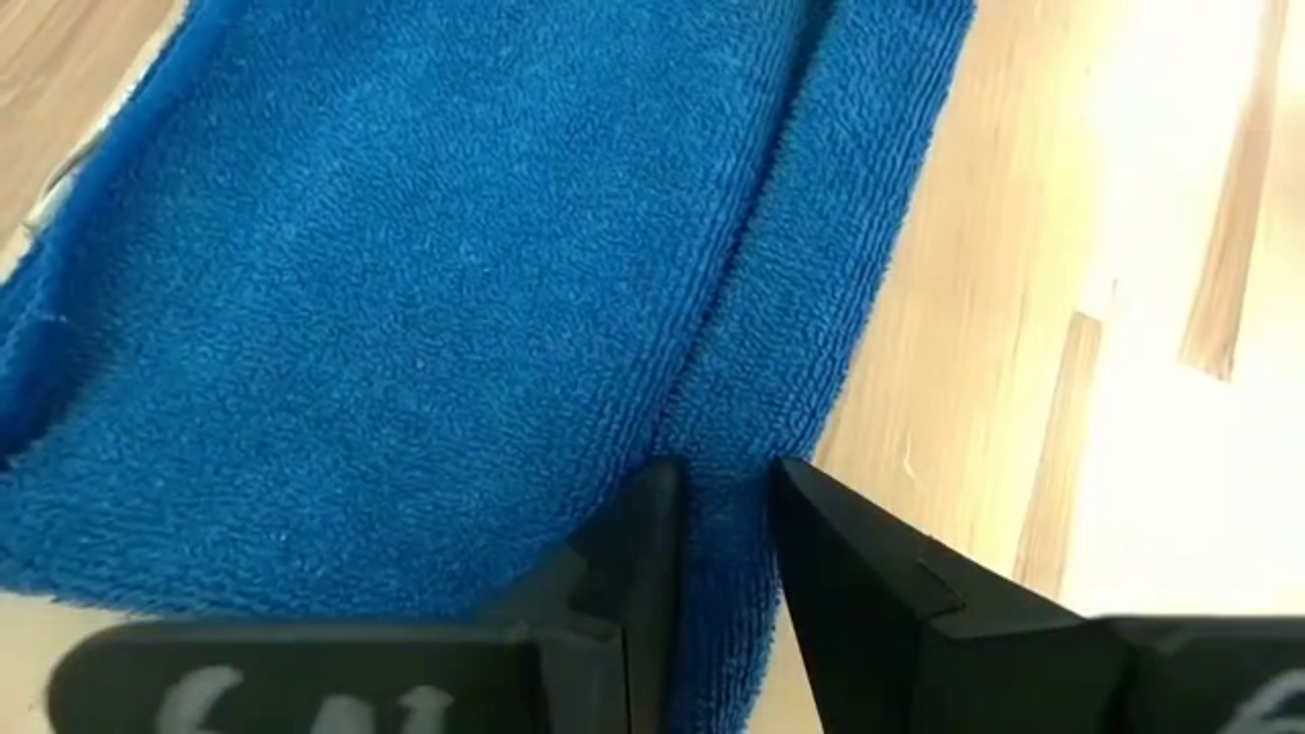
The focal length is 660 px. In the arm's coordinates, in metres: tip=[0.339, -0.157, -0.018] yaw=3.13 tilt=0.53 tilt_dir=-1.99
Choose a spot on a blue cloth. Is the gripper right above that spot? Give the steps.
Blue cloth: pixel (459, 257)
Going straight down, the gripper lands at: (719, 488)
Error right in the picture ≈ -0.043 m
Error up in the picture ≈ 0.036 m
Picture right, in the arm's axes = (cos(yaw), sin(yaw)) = (cos(3.13), sin(3.13)) = (-1.000, 0.012)
Picture up, in the arm's axes = (-sin(yaw), cos(yaw)) = (-0.012, -1.000)
Move = error right × picture right + error up × picture up = -0.043 × (-1.000, 0.012) + 0.036 × (-0.012, -1.000) = (0.043, -0.037) m
New position = tip + move = (0.339, -0.157) + (0.043, -0.037) = (0.382, -0.194) m
Length of the move = √(0.043² + (-0.037)²) = 0.057 m
Lined up (within 0.02 m)? 0.057 ≥ 0.02, so no
